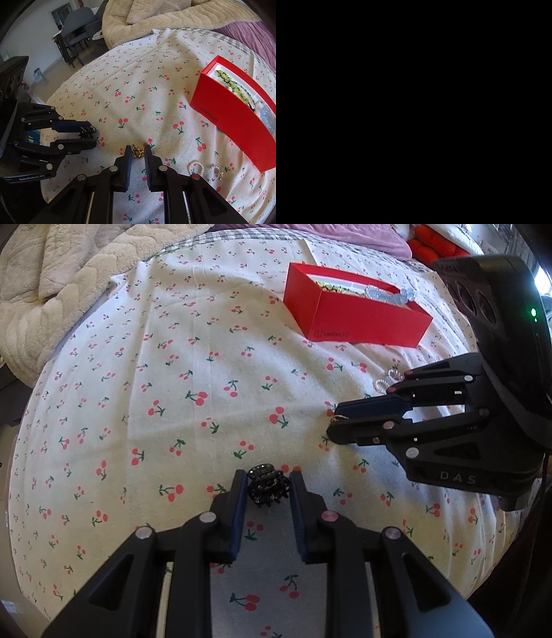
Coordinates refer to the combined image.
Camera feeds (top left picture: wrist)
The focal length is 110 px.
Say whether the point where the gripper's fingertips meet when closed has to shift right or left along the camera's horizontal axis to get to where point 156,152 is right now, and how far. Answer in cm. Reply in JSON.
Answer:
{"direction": "right", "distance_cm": 2.0}

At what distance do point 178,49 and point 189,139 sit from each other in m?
0.24

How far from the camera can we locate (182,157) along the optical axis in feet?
0.35

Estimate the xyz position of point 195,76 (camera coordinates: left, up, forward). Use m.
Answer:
(-0.100, 0.079, 0.155)

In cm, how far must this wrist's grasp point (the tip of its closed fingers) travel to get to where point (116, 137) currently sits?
3.4

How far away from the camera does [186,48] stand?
0.650 feet

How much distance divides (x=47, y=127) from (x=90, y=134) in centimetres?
7.1

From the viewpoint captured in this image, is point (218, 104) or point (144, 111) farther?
point (144, 111)

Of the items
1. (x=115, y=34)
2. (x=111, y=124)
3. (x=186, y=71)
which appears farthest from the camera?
(x=115, y=34)

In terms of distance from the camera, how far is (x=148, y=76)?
0.619 ft

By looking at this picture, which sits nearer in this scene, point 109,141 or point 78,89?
point 109,141

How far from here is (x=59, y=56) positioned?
78.72 inches

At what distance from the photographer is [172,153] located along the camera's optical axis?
0.11m

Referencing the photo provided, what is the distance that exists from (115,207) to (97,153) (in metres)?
0.07

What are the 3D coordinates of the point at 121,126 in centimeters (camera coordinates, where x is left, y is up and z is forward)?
(2.3, -0.8, 14.4)

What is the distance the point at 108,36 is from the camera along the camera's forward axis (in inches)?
17.80

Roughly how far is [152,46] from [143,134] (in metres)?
0.33

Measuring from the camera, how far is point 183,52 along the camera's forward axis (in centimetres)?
20.5

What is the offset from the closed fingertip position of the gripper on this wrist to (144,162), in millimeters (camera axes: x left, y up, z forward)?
(-6, -11, -15)

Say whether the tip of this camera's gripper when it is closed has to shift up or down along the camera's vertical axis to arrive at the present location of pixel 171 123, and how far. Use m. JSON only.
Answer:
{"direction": "up", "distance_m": 0.033}

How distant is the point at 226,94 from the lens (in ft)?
0.26

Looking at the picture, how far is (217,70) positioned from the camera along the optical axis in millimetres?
110

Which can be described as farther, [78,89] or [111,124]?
[78,89]

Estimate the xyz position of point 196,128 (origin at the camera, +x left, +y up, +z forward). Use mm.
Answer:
(-74, -10, 120)

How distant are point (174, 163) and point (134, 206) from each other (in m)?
0.07

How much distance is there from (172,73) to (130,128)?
0.13m

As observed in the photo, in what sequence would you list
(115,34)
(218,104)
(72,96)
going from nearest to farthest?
1. (218,104)
2. (72,96)
3. (115,34)
